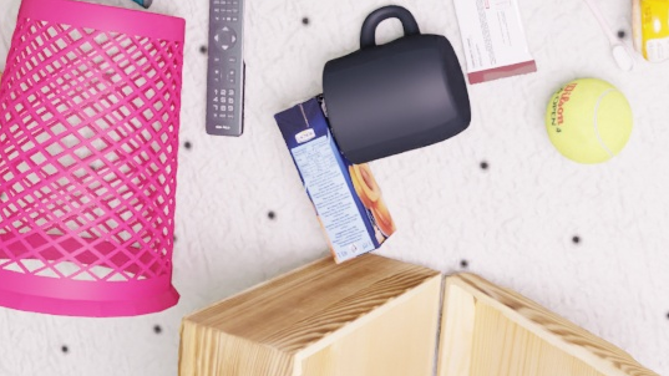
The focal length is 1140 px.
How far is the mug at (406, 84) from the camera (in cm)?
88.6
